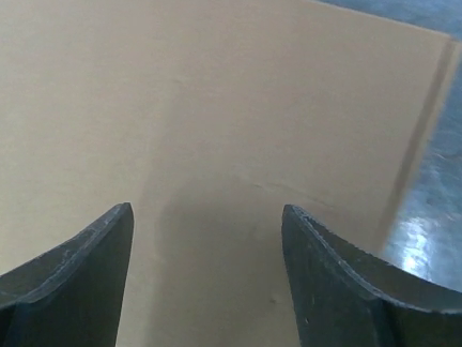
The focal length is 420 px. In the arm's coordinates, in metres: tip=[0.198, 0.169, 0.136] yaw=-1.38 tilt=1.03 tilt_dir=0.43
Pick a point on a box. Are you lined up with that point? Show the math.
Box: at (203, 100)
Going straight down, the gripper lands at: (228, 212)
Gap right in the picture ≈ -0.014 m
Gap up in the picture ≈ 0.052 m
Picture right, in the arm's axes = (cos(yaw), sin(yaw)) = (cos(-1.38), sin(-1.38)) = (0.190, -0.982)
Picture up, in the arm's axes = (-sin(yaw), cos(yaw)) = (0.982, 0.190)
Move = gap right × picture right + gap up × picture up = -0.014 × (0.190, -0.982) + 0.052 × (0.982, 0.190) = (0.048, 0.024) m
Goal = tip + move = (0.198, 0.169) + (0.048, 0.024) = (0.246, 0.193) m
Length of the move = √(0.048² + 0.024²) = 0.054 m
Lined up (within 0.02 m)? 0.054 ≥ 0.02, so no
